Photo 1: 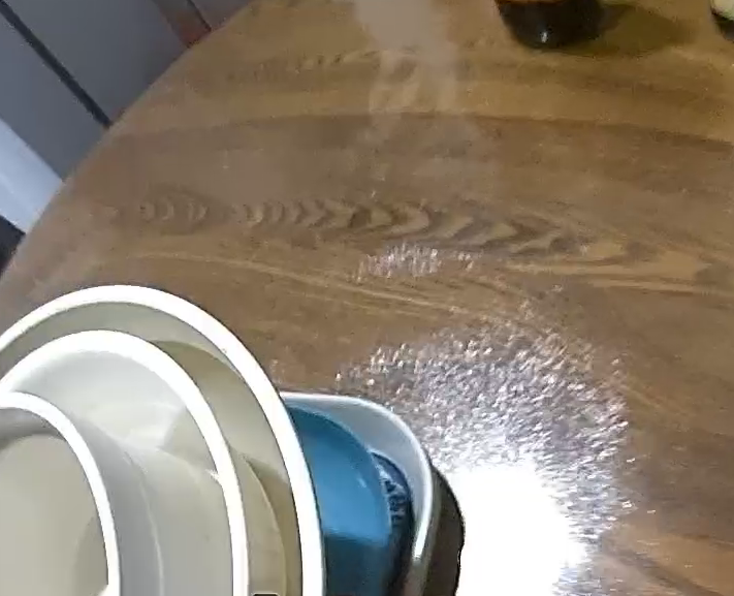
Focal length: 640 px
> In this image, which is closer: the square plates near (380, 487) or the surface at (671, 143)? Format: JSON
{"answer": "square plates near (380, 487)"}
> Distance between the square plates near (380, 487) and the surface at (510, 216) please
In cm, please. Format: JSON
{"answer_cm": 14.9}
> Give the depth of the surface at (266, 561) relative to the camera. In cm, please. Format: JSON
{"answer_cm": 11.0}
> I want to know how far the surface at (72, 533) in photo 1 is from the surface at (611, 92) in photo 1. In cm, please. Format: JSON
{"answer_cm": 31.9}
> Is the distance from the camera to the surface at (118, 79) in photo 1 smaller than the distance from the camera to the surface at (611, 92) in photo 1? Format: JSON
{"answer": false}
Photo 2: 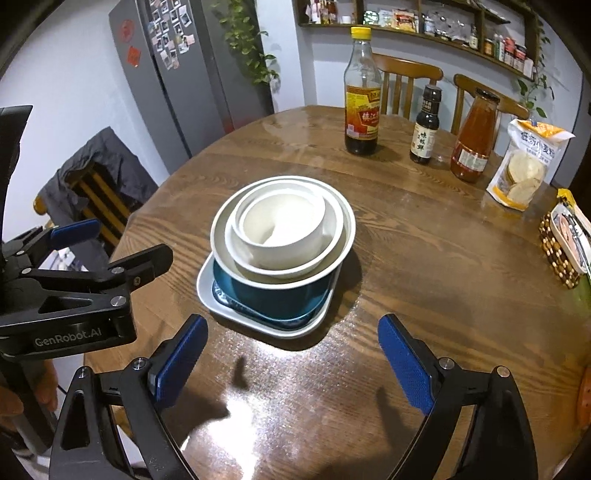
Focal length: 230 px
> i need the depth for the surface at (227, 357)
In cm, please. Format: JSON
{"answer_cm": 21.1}
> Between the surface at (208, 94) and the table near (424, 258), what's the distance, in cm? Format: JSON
{"answer_cm": 121.0}
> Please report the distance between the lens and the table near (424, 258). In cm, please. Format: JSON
{"answer_cm": 25.1}
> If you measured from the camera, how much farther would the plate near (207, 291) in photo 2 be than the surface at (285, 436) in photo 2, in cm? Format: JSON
{"answer_cm": 8.1}
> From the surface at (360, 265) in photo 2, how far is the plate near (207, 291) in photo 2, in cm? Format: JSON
{"answer_cm": 17.8}
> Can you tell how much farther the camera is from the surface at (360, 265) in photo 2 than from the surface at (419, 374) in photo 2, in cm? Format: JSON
{"answer_cm": 18.9}
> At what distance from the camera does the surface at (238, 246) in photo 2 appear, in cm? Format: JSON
{"answer_cm": 20.1}
